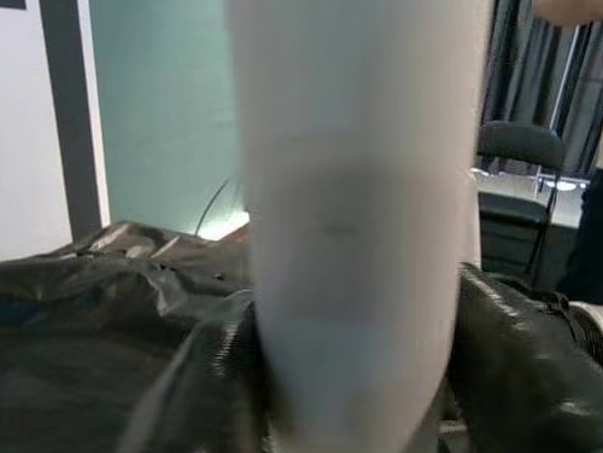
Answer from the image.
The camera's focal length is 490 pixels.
Prompt: From this vantage point, how far off is the surface at column 474, row 341? In cm, please. Reply in plain English.
Response: The distance between the lens and the surface at column 474, row 341 is 7.1 cm.

Prompt: How much distance separates the camera from the surface at column 473, row 434? In cm, please. Reply in plain English.
Response: Seen from the camera, the surface at column 473, row 434 lies at a depth of 7.2 cm.

Prompt: What distance separates the surface at column 497, row 309 from the camera? In cm, please. Reply in plain English.
Response: The camera is separated from the surface at column 497, row 309 by 7.2 cm.

